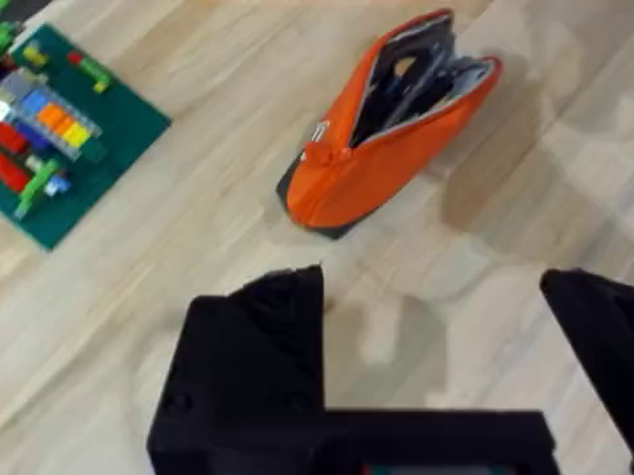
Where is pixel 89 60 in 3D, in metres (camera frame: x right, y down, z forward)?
(-0.213, -0.166, 0.454)

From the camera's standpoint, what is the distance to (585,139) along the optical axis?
1.625 ft

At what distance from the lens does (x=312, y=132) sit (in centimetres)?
47.3

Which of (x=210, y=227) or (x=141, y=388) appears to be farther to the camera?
(x=210, y=227)

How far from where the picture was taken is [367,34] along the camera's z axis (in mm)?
501

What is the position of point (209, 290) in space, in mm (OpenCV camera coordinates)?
(-96, 48, 430)

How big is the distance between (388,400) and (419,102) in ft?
0.896

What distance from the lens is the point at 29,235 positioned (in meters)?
0.425

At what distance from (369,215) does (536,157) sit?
188 mm

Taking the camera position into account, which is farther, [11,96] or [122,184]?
[122,184]

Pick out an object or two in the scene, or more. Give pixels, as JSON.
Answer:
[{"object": "bag", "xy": [383, 129]}]

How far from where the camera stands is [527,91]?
0.502 m

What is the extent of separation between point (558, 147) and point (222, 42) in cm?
35.7

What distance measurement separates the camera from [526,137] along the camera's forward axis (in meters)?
0.490

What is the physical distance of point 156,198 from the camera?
445 mm

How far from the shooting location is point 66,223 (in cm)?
43.1

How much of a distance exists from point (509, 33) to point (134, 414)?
0.524 meters
